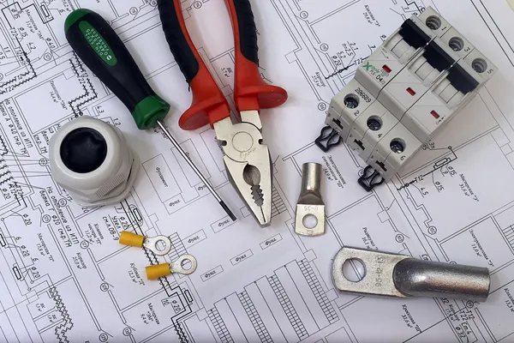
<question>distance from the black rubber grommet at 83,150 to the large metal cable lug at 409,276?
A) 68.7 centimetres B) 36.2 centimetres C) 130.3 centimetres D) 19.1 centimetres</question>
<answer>D</answer>
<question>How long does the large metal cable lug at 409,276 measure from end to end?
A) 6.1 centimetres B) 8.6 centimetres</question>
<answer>B</answer>
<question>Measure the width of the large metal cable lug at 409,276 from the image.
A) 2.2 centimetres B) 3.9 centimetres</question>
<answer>A</answer>
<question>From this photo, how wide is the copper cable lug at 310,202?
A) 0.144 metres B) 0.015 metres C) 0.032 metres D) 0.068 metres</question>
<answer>B</answer>
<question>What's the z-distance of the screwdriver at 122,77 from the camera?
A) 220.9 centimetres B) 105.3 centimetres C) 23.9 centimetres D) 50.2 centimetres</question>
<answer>D</answer>
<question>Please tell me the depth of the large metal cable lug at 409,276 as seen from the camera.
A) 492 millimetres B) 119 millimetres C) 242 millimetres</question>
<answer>A</answer>
